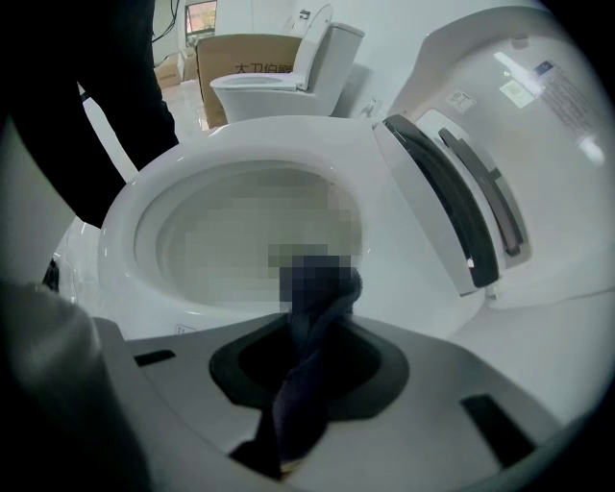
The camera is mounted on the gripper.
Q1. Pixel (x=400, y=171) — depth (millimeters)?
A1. Approximately 180 millimeters.

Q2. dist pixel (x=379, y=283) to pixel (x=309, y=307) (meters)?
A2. Approximately 0.103 meters.

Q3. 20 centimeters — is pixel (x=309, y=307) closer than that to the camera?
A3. Yes.

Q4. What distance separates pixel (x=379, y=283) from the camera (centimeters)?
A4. Approximately 15.5 centimeters.

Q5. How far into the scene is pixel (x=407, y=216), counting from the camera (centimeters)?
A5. Approximately 16.8 centimeters.

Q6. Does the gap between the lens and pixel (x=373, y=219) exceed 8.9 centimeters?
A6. Yes.

